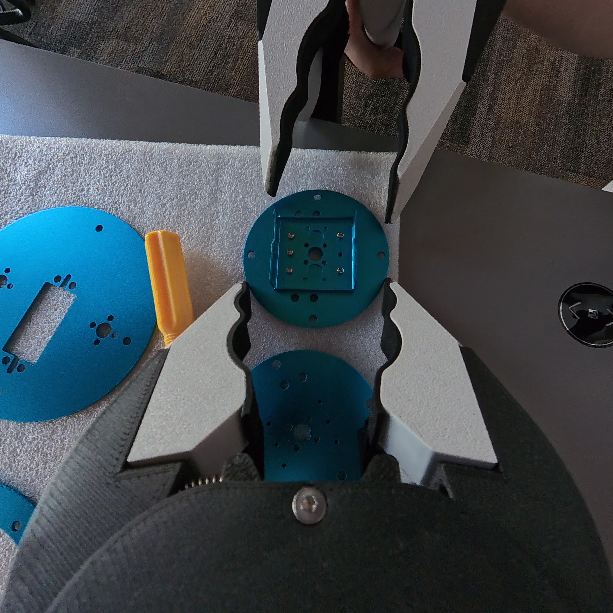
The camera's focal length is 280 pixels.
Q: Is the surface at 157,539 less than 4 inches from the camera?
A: Yes.
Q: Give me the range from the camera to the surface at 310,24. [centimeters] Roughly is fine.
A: 12 centimeters.
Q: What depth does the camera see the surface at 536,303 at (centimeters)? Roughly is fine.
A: 15 centimeters.
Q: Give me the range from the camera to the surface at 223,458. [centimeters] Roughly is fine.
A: 7 centimeters.
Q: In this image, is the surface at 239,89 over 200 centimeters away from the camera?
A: No.
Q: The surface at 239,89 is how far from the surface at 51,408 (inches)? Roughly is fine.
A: 49 inches.
